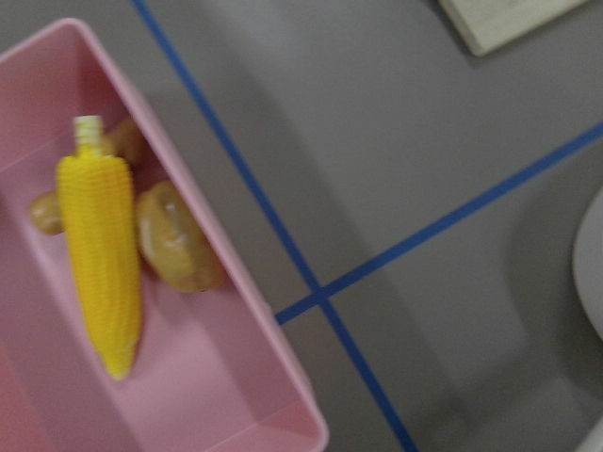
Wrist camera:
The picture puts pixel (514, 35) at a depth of 37.8 cm.
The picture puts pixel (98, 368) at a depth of 37.3 cm.
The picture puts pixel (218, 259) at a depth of 34.2 cm.
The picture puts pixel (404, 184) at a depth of 37.6 cm.
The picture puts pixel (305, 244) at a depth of 37.5 cm.
